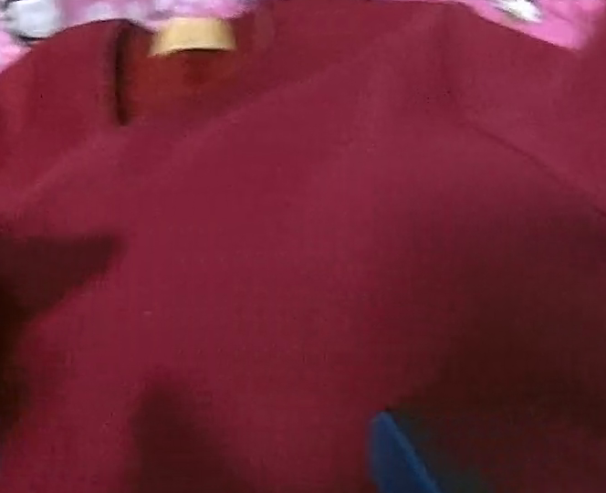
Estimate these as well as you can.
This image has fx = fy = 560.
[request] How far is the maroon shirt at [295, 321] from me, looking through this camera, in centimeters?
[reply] 16.4 cm
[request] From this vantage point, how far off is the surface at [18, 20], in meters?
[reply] 0.298 m
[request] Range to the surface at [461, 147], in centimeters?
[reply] 18.1 cm
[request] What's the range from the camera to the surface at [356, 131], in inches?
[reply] 8.1 in
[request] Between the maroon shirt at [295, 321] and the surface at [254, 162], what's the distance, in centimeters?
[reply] 7.4 cm
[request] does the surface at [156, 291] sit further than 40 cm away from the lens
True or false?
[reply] false
